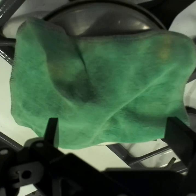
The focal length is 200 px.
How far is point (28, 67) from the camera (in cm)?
16.2
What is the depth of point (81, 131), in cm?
18.6
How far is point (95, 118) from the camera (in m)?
0.171
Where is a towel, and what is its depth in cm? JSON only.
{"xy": [107, 84], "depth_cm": 16.1}
